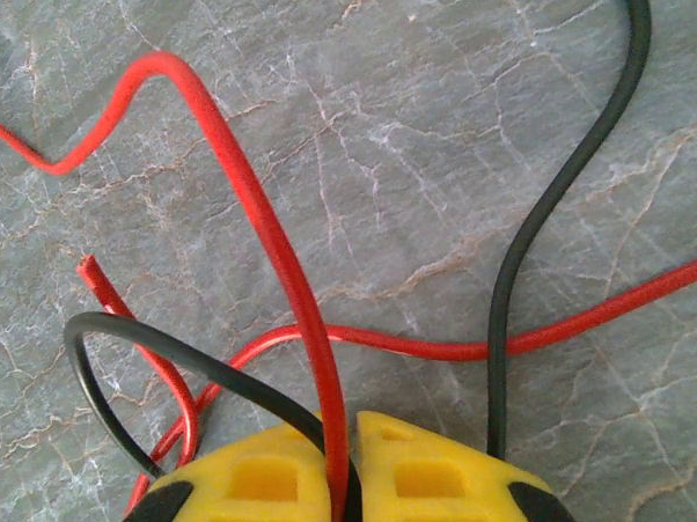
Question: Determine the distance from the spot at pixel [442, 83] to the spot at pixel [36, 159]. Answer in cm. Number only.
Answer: 12.3

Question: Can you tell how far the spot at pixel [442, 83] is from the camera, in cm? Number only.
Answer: 9.6

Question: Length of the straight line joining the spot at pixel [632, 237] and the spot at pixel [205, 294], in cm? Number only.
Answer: 9.4

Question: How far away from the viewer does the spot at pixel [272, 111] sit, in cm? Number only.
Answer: 11.0

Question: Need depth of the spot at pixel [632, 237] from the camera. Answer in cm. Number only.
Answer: 8.2

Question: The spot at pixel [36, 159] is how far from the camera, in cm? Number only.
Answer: 13.7

